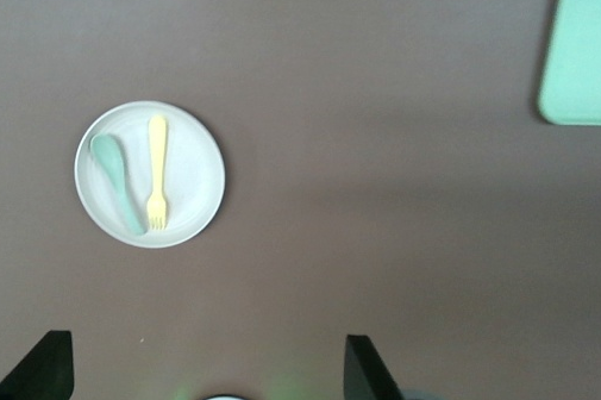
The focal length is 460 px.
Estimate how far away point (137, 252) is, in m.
0.659
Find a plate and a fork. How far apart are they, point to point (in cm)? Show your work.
Plate: at (193, 188), depth ≈ 63.0 cm
Fork: at (158, 125), depth ≈ 60.2 cm
Offset in the image plane ≈ 9.3 cm
Depth offset = 63.0 − 60.2 = 2.8 cm
Total distance = √(offset in the image plane² + depth offset²) = √(9.3² + 2.8²) = 9.7 cm
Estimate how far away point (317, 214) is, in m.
0.631
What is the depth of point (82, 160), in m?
0.616
